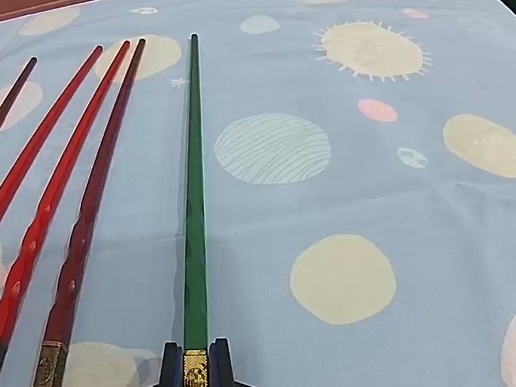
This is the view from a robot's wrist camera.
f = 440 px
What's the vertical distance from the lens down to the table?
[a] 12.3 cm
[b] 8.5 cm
a
